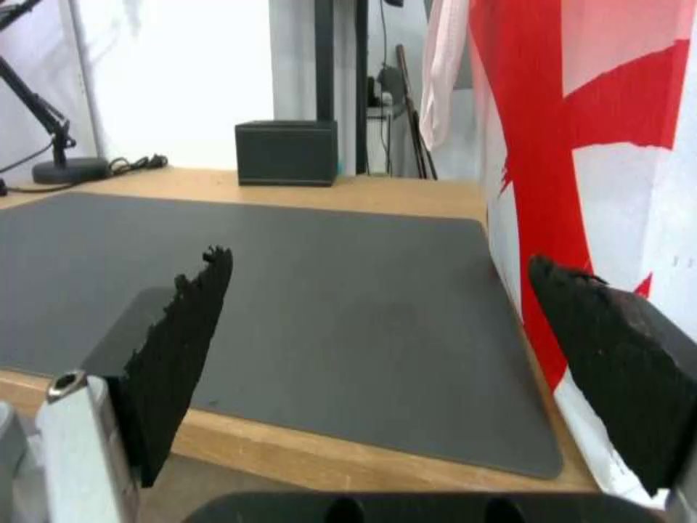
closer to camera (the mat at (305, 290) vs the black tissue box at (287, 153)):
the mat
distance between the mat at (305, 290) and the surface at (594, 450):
28.0 cm
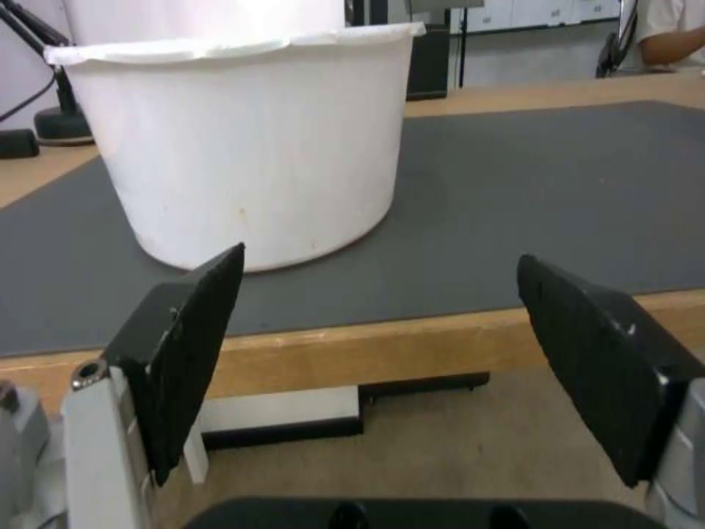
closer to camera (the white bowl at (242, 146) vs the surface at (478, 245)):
the white bowl at (242, 146)
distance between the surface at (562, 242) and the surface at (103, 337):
25.8 cm
